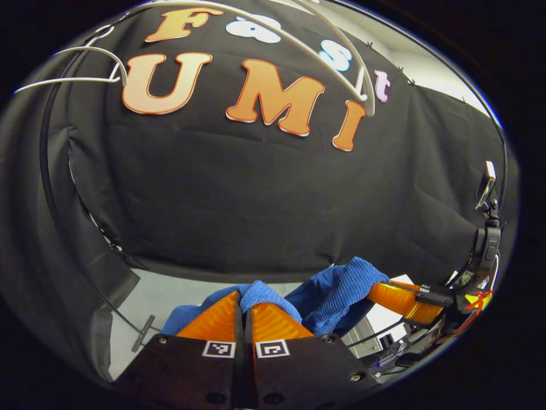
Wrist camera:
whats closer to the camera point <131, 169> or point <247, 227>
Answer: point <131, 169>
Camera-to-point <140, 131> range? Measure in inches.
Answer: approx. 19.8 in
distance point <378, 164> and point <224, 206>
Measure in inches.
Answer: approx. 30.5 in
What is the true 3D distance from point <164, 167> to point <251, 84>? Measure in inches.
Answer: approx. 19.5 in
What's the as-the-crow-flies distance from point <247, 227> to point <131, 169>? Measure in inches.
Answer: approx. 23.9 in
